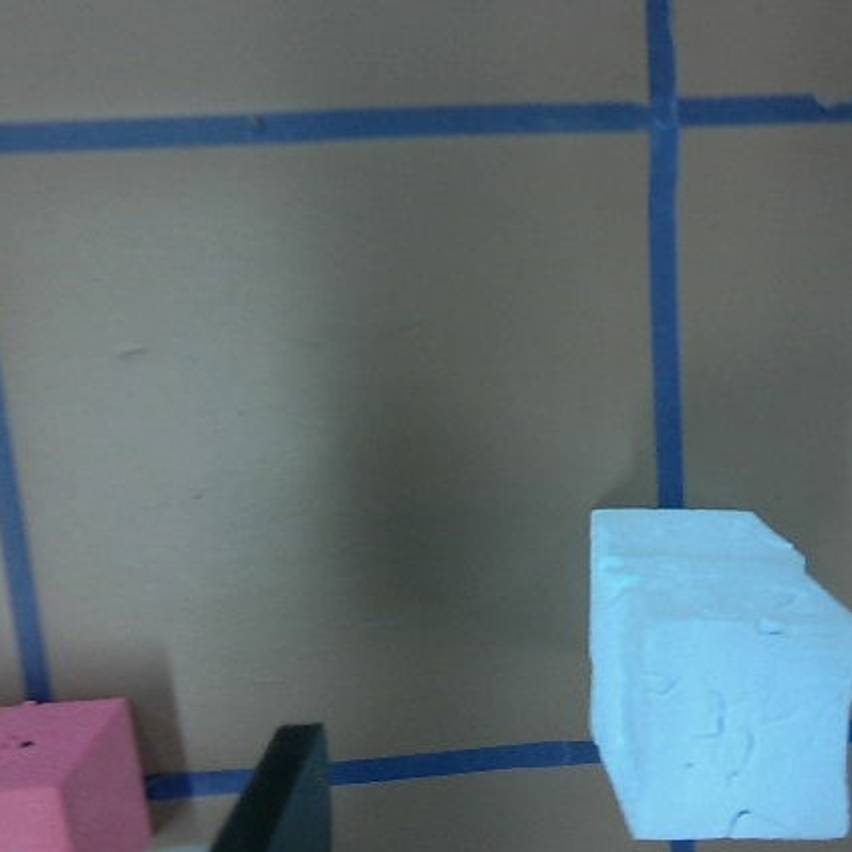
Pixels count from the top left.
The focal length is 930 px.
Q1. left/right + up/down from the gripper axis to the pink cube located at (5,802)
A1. Left: 18.0 centimeters; down: 8.2 centimeters

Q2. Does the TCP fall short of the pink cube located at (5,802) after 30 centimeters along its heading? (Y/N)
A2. N

